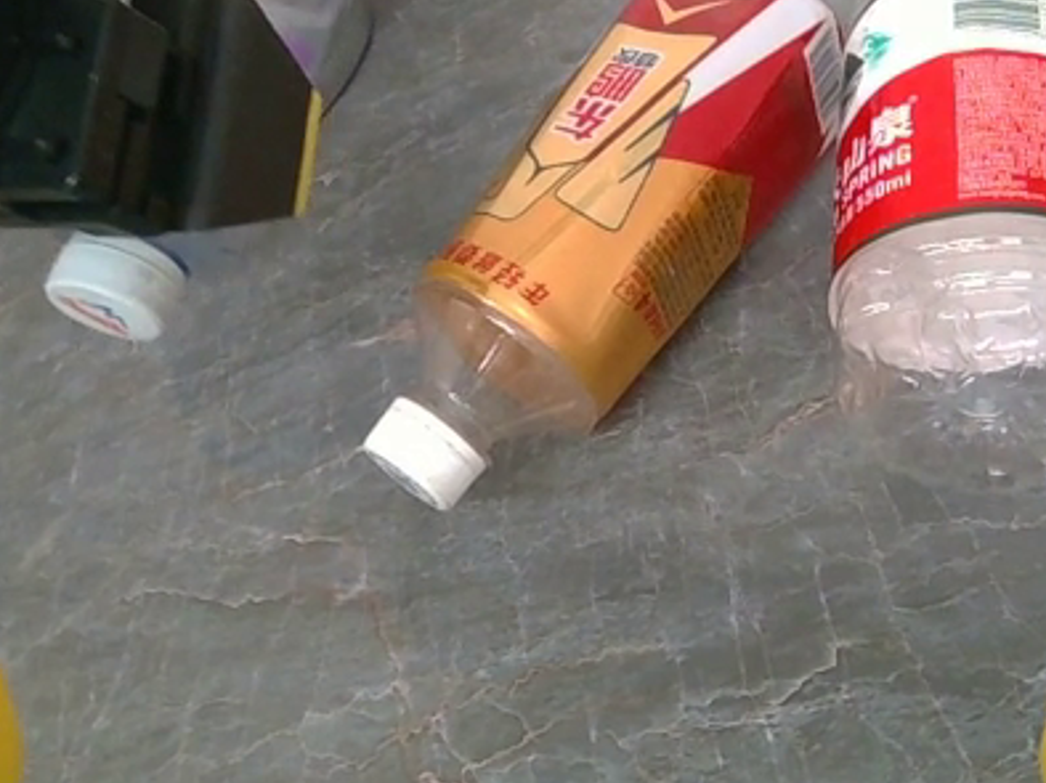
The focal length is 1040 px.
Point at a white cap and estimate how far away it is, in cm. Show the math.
Position in the image: (415, 447)
Endpoints: (383, 417), (464, 490)
Apparent span = sqrt((464 - 383)^2 + (490 - 417)^2) = 109 px
True span: about 2.9 cm
Depth = focal length * true span / apparent span = 1040 * 2.9 / 109 = 27.7 cm
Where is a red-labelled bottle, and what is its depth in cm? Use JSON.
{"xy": [986, 264], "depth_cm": 21.2}
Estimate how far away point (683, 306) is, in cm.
29.2
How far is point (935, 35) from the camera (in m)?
0.26
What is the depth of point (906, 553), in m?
0.24
